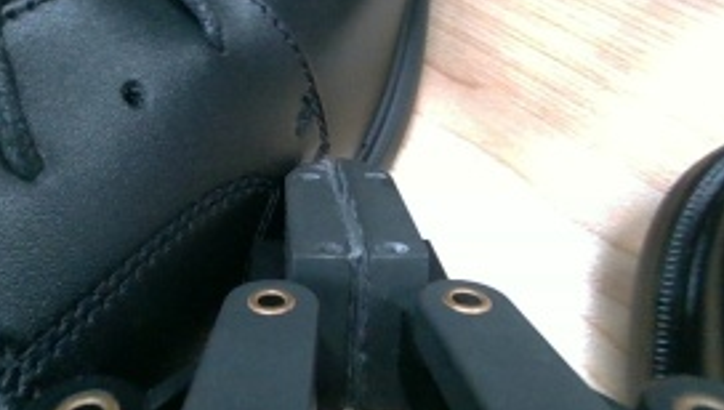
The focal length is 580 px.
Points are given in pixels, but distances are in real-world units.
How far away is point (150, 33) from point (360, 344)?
0.053m

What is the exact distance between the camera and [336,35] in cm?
12.2

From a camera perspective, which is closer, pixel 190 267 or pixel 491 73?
pixel 190 267

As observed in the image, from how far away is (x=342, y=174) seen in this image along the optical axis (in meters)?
0.105

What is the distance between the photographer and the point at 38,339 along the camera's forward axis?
0.208 ft

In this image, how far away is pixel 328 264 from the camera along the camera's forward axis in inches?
3.15

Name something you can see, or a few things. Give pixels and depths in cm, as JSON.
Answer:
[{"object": "shoe", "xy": [70, 179], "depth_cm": 8.4}]

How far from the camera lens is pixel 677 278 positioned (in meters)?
0.120

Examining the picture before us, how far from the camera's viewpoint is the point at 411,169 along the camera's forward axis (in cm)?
16.3

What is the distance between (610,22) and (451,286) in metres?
0.128

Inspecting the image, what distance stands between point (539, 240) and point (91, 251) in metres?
0.115

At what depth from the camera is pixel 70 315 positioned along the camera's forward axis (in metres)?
0.064

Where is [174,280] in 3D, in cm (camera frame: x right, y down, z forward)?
(-2.6, 1.1, 7.9)

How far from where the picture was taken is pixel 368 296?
82 mm

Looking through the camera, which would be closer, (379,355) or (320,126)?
(379,355)

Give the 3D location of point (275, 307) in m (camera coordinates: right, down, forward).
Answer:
(-0.011, 0.013, 0.071)

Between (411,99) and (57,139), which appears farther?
(411,99)

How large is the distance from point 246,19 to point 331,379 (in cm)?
6.3
